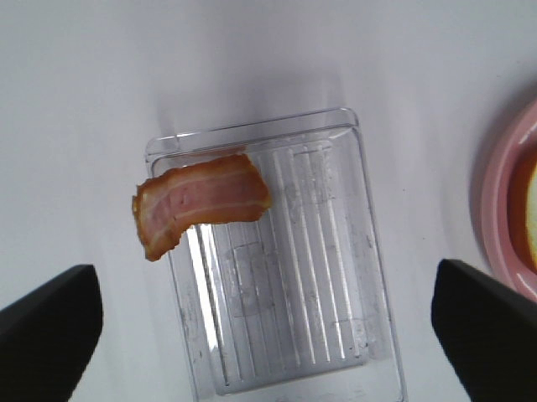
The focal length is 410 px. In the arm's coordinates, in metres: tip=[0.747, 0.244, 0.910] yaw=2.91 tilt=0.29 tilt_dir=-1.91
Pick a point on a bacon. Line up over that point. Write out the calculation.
Bacon: at (222, 190)
Going straight down, the gripper lands at: (253, 207)
Error right in the picture ~ -0.022 m
Error up in the picture ~ 0.012 m
Picture right, in the arm's axes = (cos(yaw), sin(yaw)) = (cos(2.91), sin(2.91)) = (-0.973, 0.230)
Picture up, in the arm's axes = (-sin(yaw), cos(yaw)) = (-0.230, -0.973)
Move = error right * picture right + error up * picture up = -0.022 * (-0.973, 0.230) + 0.012 * (-0.230, -0.973) = (0.019, -0.017) m
Target = tip + move = (0.747, 0.244) + (0.019, -0.017) = (0.766, 0.227) m
Length of the move = sqrt(0.019**2 + (-0.017)**2) = 0.025 m
Lined up before moving (within 0.02 m)? 0.025 >= 0.02, so no
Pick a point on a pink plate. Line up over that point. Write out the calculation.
Pink plate: at (509, 271)
Going straight down, the gripper lands at: (253, 207)
Error right in the picture ~ 0.186 m
Error up in the picture ~ -0.043 m
Picture right, in the arm's axes = (cos(yaw), sin(yaw)) = (cos(2.91), sin(2.91)) = (-0.973, 0.230)
Picture up, in the arm's axes = (-sin(yaw), cos(yaw)) = (-0.230, -0.973)
Move = error right * picture right + error up * picture up = 0.186 * (-0.973, 0.230) + (-0.043) * (-0.230, -0.973) = (-0.171, 0.085) m
Target = tip + move = (0.747, 0.244) + (-0.171, 0.085) = (0.576, 0.329) m
Length of the move = sqrt((-0.171)**2 + 0.085**2) = 0.191 m
Lined up before moving (within 0.02 m)? 0.191 >= 0.02, so no
